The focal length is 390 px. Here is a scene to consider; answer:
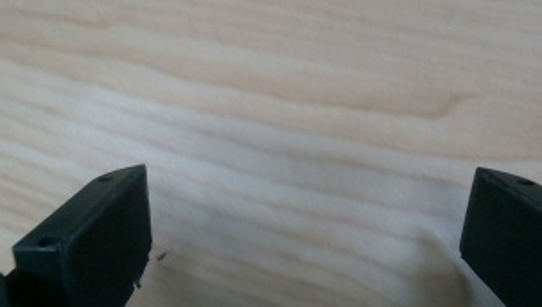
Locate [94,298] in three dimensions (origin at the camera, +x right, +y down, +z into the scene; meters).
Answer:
(-0.032, 0.026, 0.068)

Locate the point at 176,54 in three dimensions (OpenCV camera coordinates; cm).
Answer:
(-3.5, -3.7, 14.6)

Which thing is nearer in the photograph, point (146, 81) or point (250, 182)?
point (250, 182)

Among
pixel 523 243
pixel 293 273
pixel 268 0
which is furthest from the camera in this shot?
pixel 268 0

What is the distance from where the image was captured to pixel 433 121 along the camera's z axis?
0.13 m

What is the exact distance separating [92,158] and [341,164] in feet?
0.26

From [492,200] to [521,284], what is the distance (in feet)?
0.06

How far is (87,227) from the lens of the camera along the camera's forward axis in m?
0.07

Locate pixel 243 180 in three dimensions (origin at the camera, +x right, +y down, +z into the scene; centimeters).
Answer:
(-0.9, 0.8, 11.9)

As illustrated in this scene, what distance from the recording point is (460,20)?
0.504 ft

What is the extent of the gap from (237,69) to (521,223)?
10.0 centimetres

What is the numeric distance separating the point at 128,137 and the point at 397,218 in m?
0.09

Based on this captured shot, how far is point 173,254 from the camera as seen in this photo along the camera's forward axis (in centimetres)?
10.7

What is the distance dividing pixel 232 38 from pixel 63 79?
0.06 meters

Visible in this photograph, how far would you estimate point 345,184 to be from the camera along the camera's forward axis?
0.12 metres

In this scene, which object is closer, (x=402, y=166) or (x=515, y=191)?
(x=515, y=191)

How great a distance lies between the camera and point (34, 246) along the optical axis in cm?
6.0

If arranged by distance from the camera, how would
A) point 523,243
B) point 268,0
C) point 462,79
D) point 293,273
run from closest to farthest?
1. point 523,243
2. point 293,273
3. point 462,79
4. point 268,0

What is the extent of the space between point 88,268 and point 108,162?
62 mm

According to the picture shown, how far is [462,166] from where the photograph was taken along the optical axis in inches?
4.76

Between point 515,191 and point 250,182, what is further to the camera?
point 250,182

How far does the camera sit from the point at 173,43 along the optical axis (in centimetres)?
14.9

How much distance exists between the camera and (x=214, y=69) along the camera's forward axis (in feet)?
0.47
